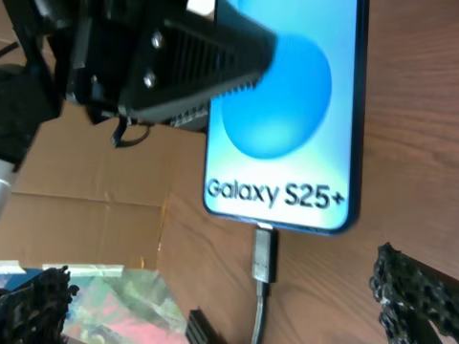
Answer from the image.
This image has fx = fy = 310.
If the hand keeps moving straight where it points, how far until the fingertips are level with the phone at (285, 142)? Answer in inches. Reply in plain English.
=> The gripper's remaining advance to be level with the phone at (285, 142) is 1.8 in.
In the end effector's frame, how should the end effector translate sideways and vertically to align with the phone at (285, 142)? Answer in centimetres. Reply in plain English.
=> In gripper coordinates, pointing the fingers straight at the phone at (285, 142) calls for a shift of 3.1 cm to the right and 3.0 cm up.
